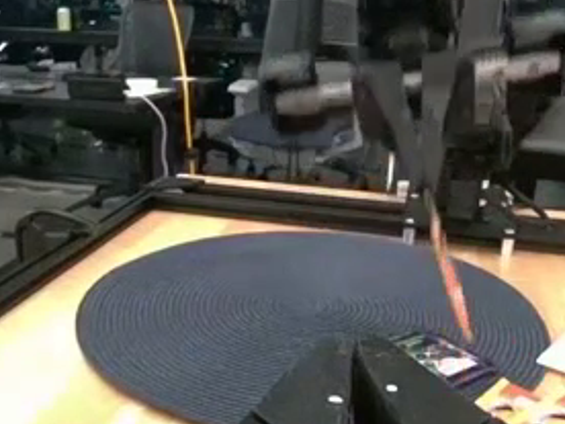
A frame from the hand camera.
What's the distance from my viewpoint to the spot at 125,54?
3103 mm, roughly.
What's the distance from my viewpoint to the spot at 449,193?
737 mm, roughly.
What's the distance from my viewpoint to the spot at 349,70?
425 mm, roughly.
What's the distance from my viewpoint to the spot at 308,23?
1155 mm, roughly.
